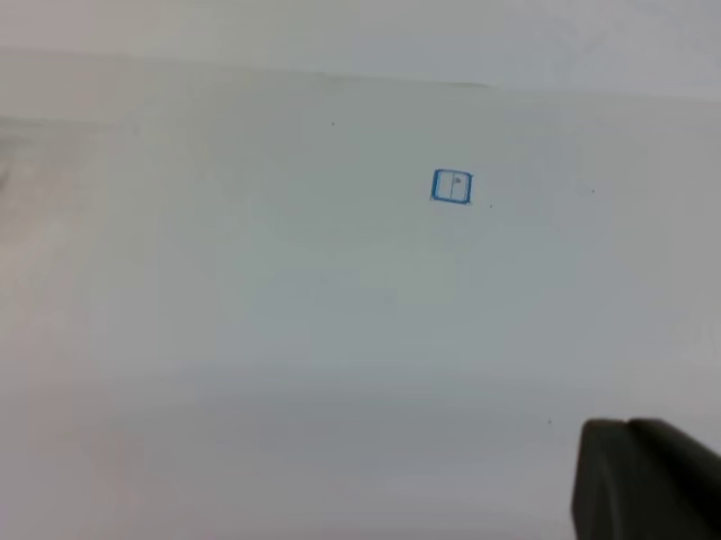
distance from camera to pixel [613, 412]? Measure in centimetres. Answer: Close to 32.1 centimetres.
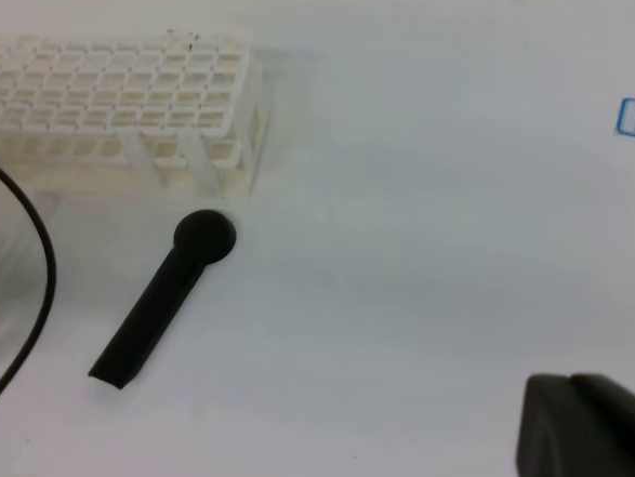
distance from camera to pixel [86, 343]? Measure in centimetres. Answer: Close to 41.0 centimetres.
